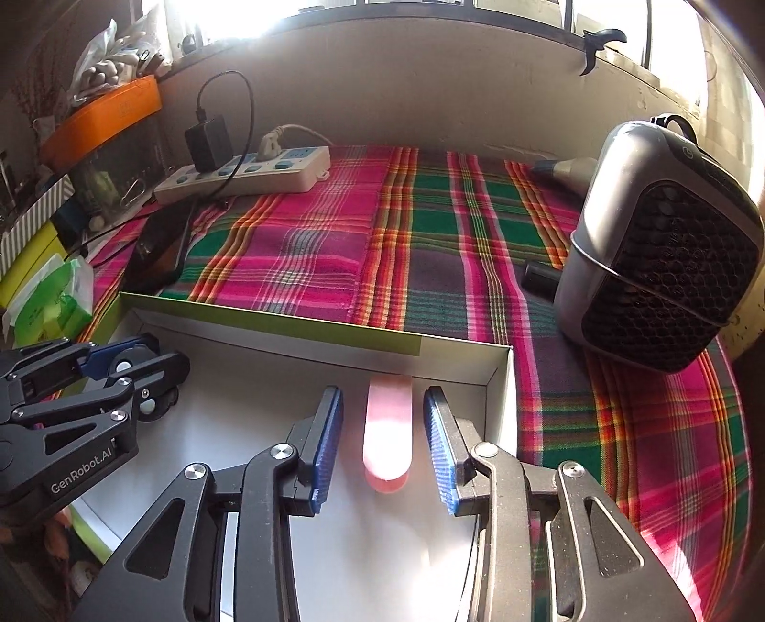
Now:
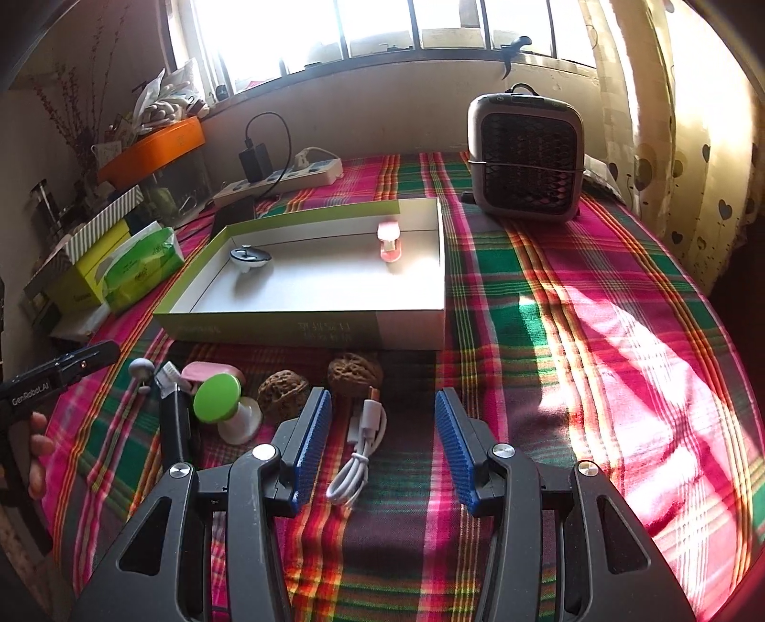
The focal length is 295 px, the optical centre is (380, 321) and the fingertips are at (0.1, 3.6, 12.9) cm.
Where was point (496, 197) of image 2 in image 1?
[598, 329]
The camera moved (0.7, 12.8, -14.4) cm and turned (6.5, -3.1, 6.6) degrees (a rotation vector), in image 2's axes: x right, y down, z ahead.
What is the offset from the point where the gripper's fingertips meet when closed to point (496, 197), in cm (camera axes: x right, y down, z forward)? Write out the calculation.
Match in image 1: (598, 329)
Lens distortion: too large to triangulate
Estimated depth: about 26.2 cm
Right of the camera: about 11.6 cm
Down from the camera: about -12.4 cm
From the fingertips = (right, down, depth) - fingertips = (11.6, -12.4, 26.2) - (0.1, 3.6, 12.9) = (11.5, -16.0, 13.3) cm
If I closed now, would that point be between the fingertips? no
